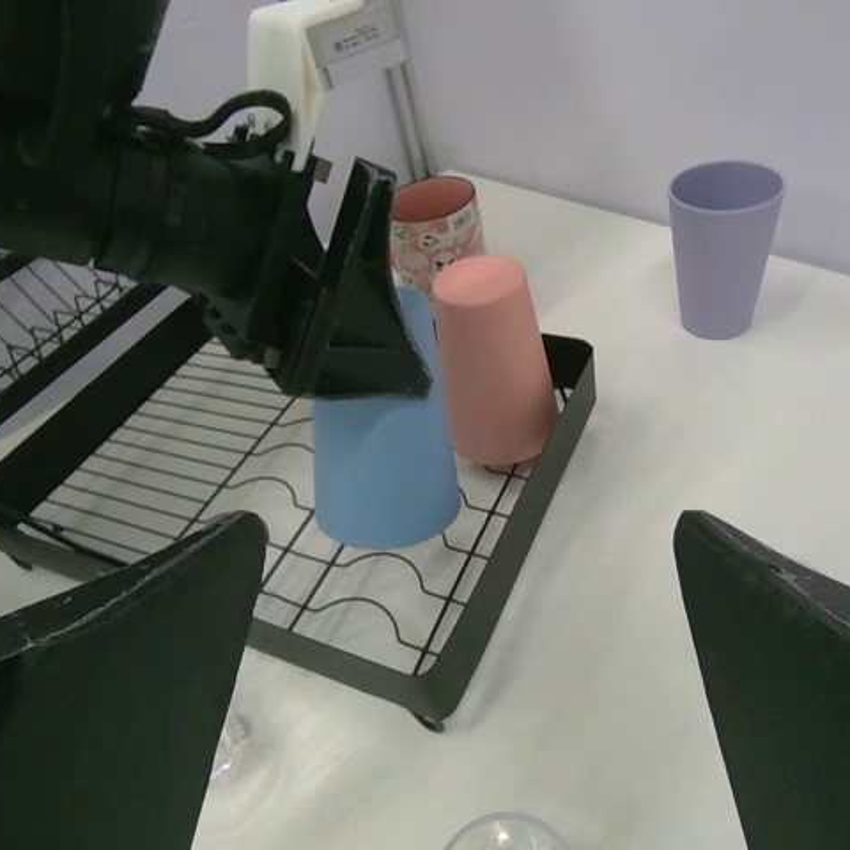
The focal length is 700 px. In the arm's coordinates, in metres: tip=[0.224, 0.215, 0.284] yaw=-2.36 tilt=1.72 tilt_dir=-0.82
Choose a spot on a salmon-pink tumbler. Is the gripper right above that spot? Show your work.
Salmon-pink tumbler: at (491, 346)
Spot straight below the gripper: below the picture
Error right in the picture ~ -0.009 m
Error up in the picture ~ 0.266 m
Picture right, in the arm's axes = (cos(yaw), sin(yaw)) = (cos(-2.36), sin(-2.36)) = (-0.710, -0.704)
Picture up, in the arm's axes = (-sin(yaw), cos(yaw)) = (0.704, -0.710)
Move = error right * picture right + error up * picture up = -0.009 * (-0.710, -0.704) + 0.266 * (0.704, -0.710) = (0.194, -0.183) m
Goal = tip + move = (0.224, 0.215) + (0.194, -0.183) = (0.418, 0.032) m
Distance to move = sqrt(0.194**2 + (-0.183)**2) = 0.267 m
Lined up (within 0.02 m)? 0.267 >= 0.02, so no
